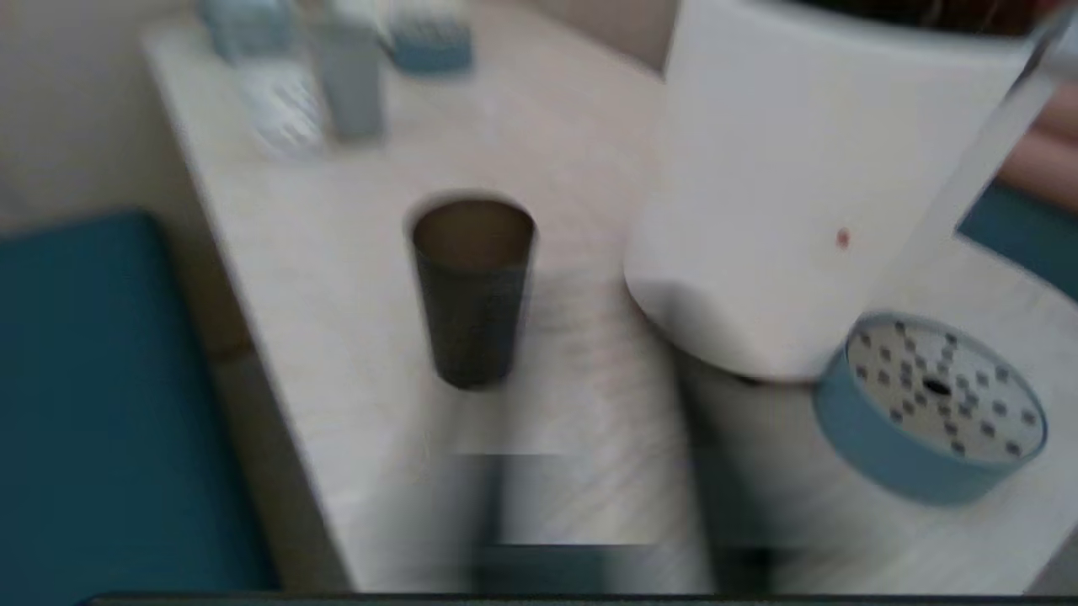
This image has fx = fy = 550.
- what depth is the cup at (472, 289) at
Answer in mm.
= 309
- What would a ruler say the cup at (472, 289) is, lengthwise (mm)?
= 129
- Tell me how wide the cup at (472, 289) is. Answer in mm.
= 63
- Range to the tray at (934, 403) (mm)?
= 345
